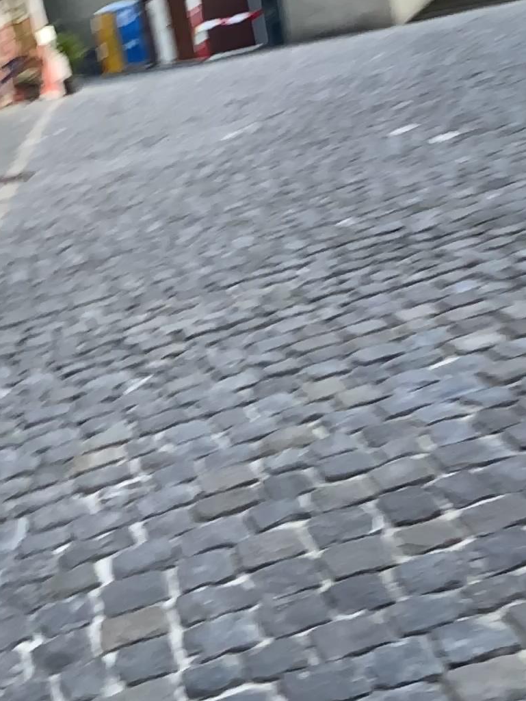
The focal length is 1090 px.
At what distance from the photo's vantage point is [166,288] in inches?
178

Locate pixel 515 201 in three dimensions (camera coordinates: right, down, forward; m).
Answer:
(1.04, -0.62, 4.60)

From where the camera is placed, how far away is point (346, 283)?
4081 millimetres

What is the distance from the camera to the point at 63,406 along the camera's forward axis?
11.5 ft

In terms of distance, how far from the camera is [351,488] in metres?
2.64

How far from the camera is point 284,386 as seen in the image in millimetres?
3291

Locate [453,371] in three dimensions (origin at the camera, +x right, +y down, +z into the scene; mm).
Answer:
(531, 53, 3139)

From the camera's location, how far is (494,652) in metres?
2.01

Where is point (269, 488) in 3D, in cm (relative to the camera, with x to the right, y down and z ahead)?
(1, 33, 272)

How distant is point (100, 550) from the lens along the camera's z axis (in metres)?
2.61

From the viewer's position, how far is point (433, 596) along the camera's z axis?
2.20m

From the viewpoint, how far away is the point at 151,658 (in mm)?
2188
